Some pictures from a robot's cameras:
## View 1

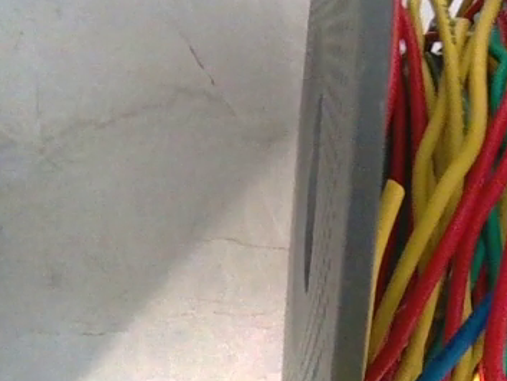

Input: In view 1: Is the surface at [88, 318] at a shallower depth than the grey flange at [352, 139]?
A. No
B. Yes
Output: A
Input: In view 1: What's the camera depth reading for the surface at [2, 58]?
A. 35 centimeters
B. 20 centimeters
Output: B
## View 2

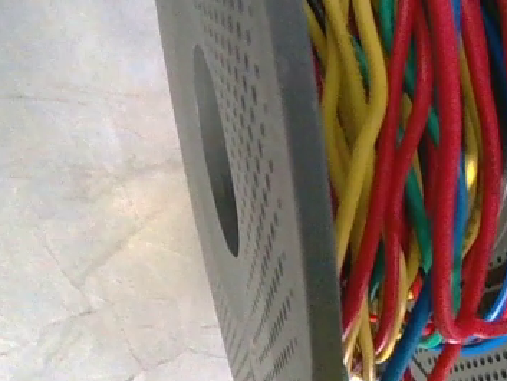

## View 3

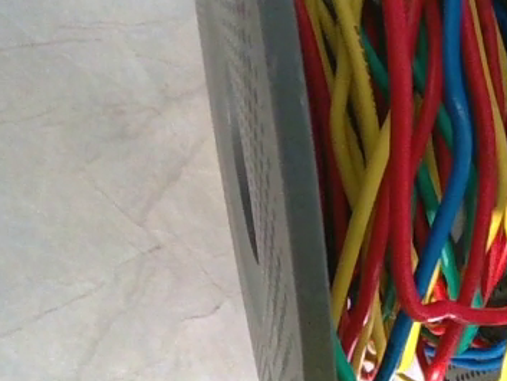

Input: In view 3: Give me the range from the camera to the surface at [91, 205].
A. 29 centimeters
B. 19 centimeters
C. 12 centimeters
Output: A
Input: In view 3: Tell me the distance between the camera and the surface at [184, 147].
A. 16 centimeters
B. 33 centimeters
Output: B
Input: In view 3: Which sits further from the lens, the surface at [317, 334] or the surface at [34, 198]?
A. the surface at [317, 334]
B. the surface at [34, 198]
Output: B
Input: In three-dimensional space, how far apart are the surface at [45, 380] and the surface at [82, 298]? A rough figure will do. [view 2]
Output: 4 centimeters
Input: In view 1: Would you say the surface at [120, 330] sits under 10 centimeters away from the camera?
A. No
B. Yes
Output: A
